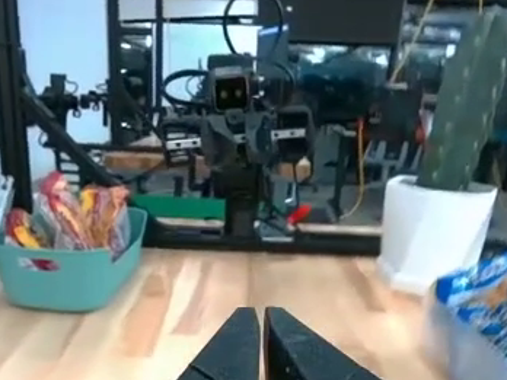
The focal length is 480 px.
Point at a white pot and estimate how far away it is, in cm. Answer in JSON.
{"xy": [436, 220], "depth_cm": 57.6}
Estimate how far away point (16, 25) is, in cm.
68.1
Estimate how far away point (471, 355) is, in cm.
41.6
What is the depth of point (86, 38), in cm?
315.7
